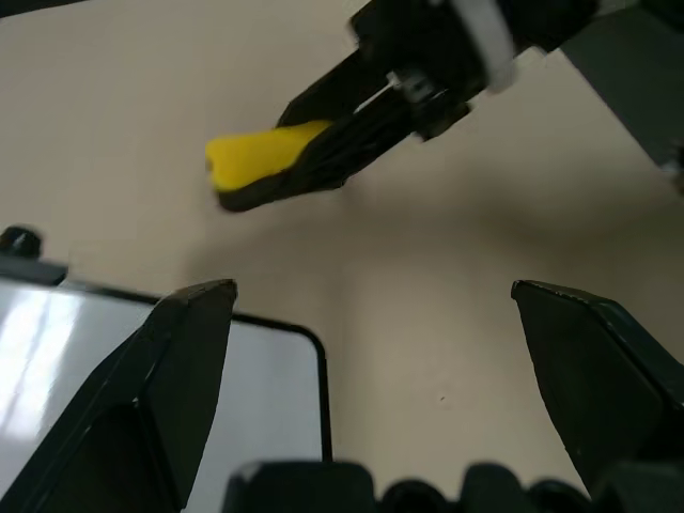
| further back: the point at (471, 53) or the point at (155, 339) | The point at (471, 53). |
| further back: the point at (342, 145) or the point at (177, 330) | The point at (342, 145). |
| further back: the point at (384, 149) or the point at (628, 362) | The point at (384, 149). |
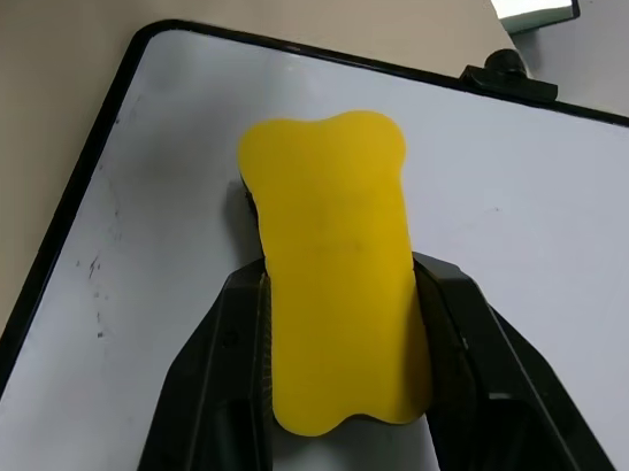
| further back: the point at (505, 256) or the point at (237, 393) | The point at (505, 256). |
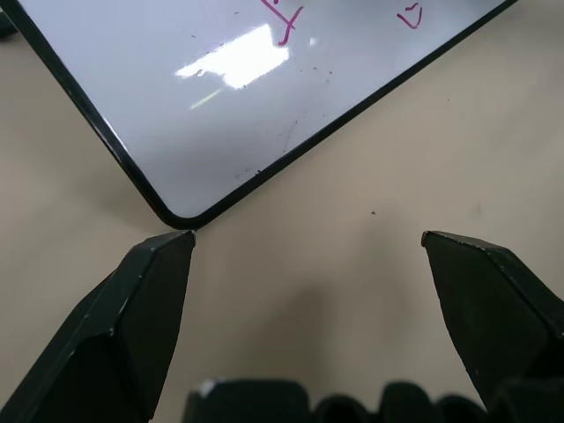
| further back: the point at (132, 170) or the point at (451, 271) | The point at (132, 170). |
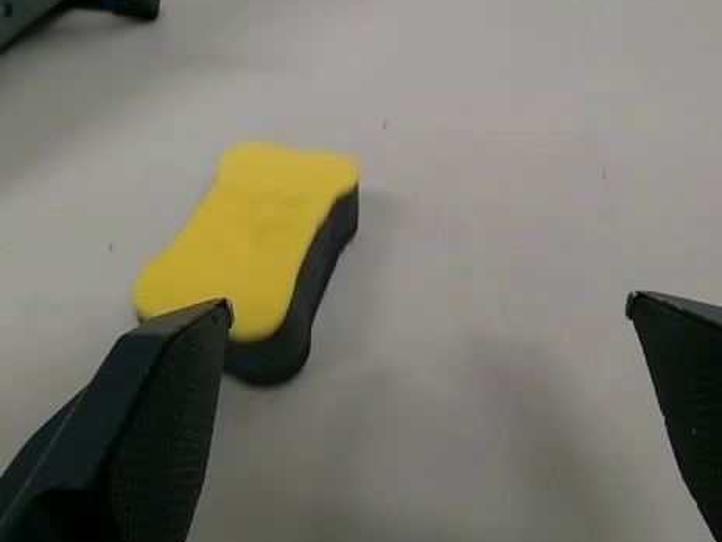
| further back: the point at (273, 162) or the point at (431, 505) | The point at (273, 162). |
